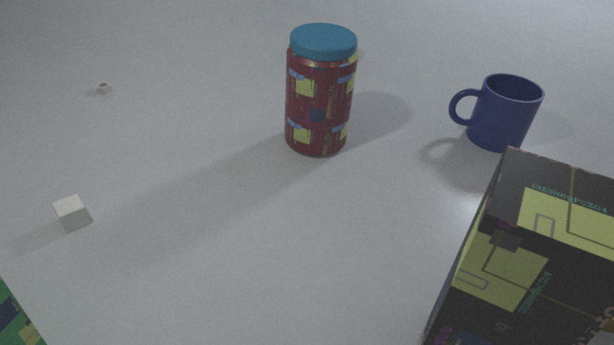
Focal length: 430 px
camera to the mug located at 499,111 distance pls
I need it in centimetres. -> About 56.0 cm
Distance from camera: which is greater, the nut located at 103,87 or the jar located at 319,87? -> The nut
What depth would a depth sensor at the camera report for the spot at pixel 165,316 (centimetres)? -> About 38.0 cm
I want to know how far the spot at pixel 604,302 is from the camera. I need it in centimetres. -> About 21.5 cm
does the spot at pixel 499,48 sit closer to the lens than the spot at pixel 38,182 does -> No
how far behind the spot at pixel 423,325, depth-wise, is the spot at pixel 32,192 (centimetres)? -> About 9.9 cm
What is the distance between the cube located at 71,213 and the mug located at 499,111, measured point to point (centimetres)? -> About 52.1 cm
